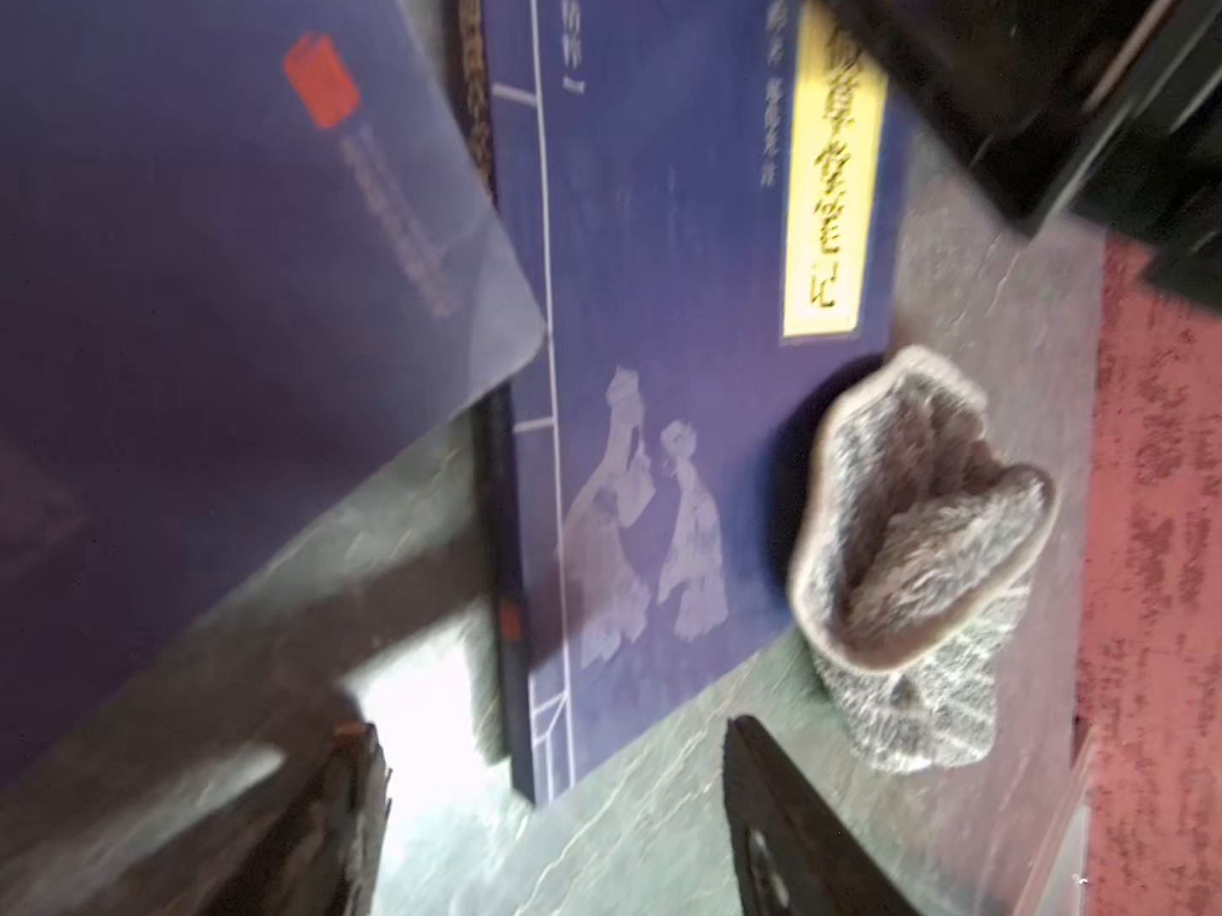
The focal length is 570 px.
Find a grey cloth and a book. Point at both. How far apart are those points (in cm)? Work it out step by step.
Grey cloth: at (925, 532), depth ≈ 16.0 cm
Book: at (682, 123), depth ≈ 11.9 cm
Offset across the image ≈ 11.6 cm
Depth offset = 16.0 - 11.9 = 4.1 cm
Straight-line distance = √(offset across the image² + depth offset²) = √(11.6² + 4.1²) = 12.3 cm
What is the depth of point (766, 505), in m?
0.155
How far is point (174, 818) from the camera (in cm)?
8.2
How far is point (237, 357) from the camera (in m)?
0.066
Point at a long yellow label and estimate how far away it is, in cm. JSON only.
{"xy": [841, 87], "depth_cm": 14.4}
